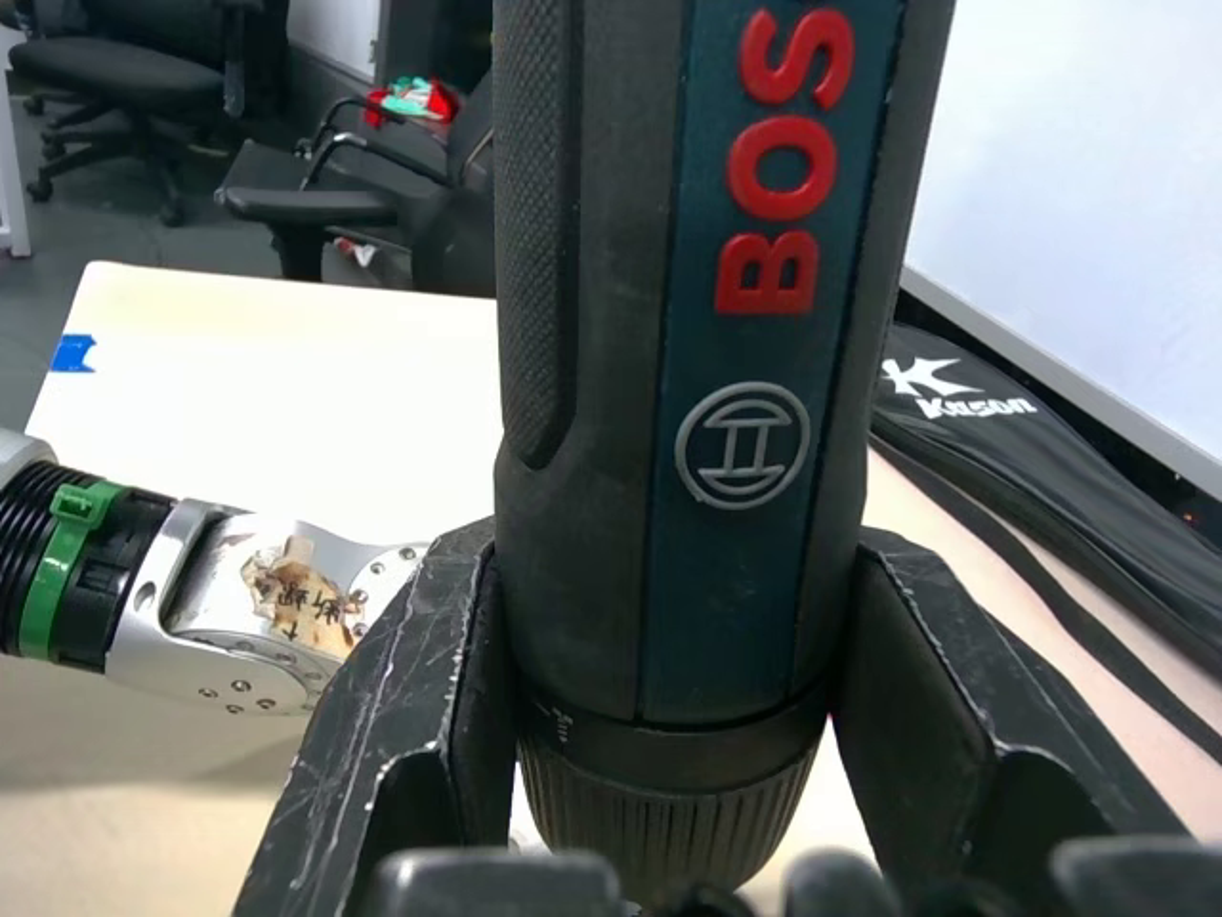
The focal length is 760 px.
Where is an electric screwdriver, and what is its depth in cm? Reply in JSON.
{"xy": [711, 157], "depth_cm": 5.6}
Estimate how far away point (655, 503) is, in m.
0.064
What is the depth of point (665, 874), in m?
0.084
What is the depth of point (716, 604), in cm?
6.8
